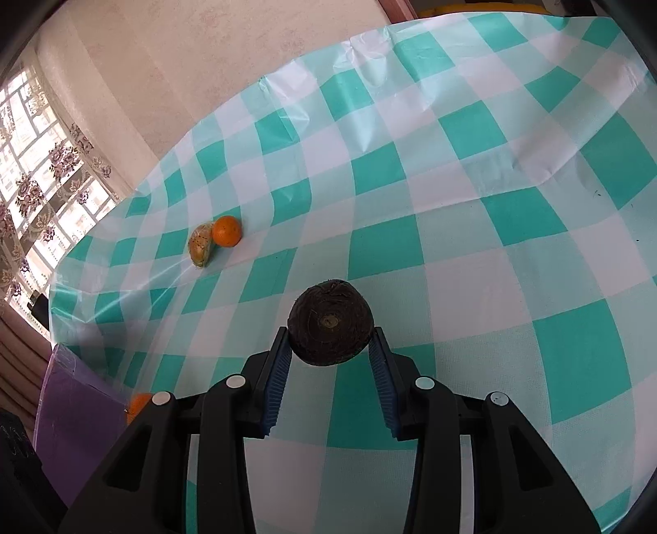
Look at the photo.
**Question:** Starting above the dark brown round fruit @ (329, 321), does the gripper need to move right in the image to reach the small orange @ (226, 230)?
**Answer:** No.

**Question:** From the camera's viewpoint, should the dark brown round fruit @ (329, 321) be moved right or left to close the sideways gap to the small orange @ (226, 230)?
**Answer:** Left.

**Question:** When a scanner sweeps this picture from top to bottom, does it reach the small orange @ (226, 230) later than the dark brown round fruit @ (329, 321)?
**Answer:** No.

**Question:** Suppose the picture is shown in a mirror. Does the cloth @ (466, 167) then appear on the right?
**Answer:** No.

